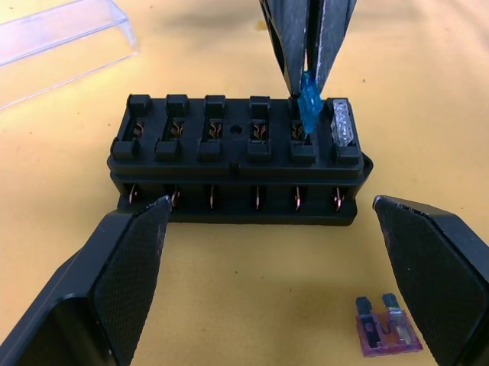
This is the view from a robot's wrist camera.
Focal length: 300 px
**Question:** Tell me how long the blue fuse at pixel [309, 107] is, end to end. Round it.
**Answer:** About 2 centimeters

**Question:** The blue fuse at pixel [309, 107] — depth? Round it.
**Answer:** About 10 centimeters

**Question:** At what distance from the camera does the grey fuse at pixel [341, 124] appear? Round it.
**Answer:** About 11 centimeters

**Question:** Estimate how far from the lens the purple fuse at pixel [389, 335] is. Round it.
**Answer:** About 9 centimeters

